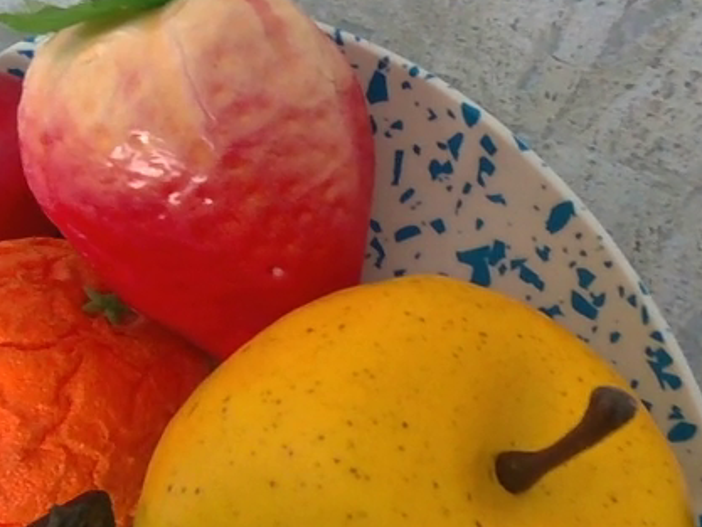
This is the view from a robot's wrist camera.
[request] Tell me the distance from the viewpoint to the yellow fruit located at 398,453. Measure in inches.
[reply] About 2.9 in.
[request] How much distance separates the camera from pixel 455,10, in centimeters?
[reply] I'd estimate 13.1 cm.
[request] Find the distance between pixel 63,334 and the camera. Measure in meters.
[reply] About 0.119 m from the camera.
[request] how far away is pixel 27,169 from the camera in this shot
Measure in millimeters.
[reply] 110 mm.
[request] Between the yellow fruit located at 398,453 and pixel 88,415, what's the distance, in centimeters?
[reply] Around 6.5 cm, point to point.
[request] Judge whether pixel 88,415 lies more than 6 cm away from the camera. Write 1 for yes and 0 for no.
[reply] 1
